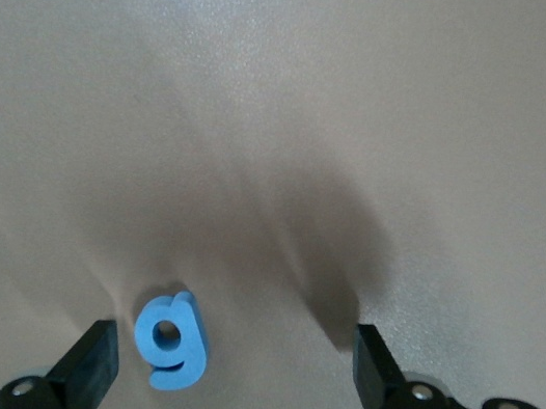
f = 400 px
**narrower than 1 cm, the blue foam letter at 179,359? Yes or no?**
no

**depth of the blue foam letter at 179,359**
0.146 m

